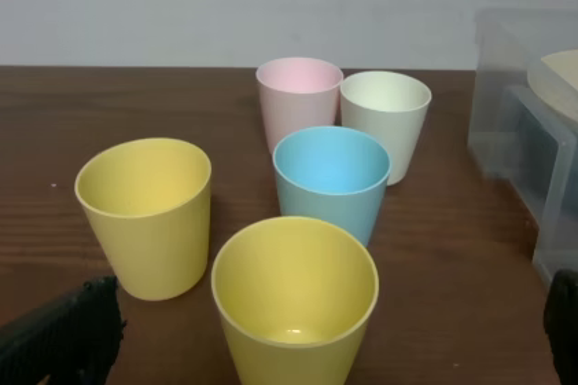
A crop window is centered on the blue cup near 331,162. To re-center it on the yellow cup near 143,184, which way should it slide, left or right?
left
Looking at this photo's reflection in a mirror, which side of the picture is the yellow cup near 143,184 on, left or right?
right
